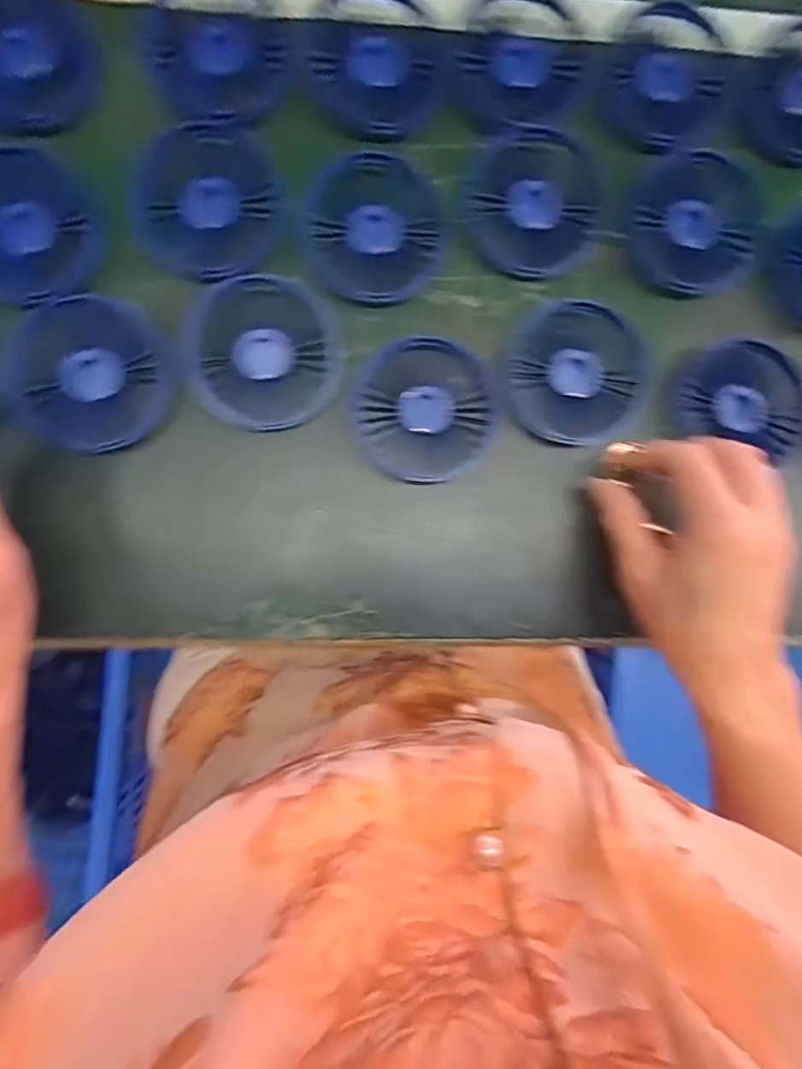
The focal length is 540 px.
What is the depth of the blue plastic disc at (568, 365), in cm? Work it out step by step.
Edge pixels: (577, 299), (577, 448)
Actual span: about 9.3 cm
Apparent span = 448 - 299 = 149 px
Distance from the camera = focal length * actual span / apparent span = 540 * 9.3 / 149 = 33.7 cm
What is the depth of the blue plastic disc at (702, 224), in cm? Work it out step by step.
Edge pixels: (694, 148), (694, 298)
Actual span: about 9.6 cm
Apparent span = 298 - 148 = 150 px
Distance from the camera = focal length * actual span / apparent span = 540 * 9.6 / 150 = 34.6 cm
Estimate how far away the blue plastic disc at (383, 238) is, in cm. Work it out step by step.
Edge pixels: (372, 150), (372, 307)
Actual span: about 9.7 cm
Apparent span = 307 - 150 = 157 px
Distance from the camera = focal length * actual span / apparent span = 540 * 9.7 / 157 = 33.4 cm
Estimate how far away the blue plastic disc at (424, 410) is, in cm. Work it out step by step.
Edge pixels: (424, 336), (424, 485)
Actual span: about 9.2 cm
Apparent span = 485 - 336 = 149 px
Distance from the camera = focal length * actual span / apparent span = 540 * 9.2 / 149 = 33.3 cm
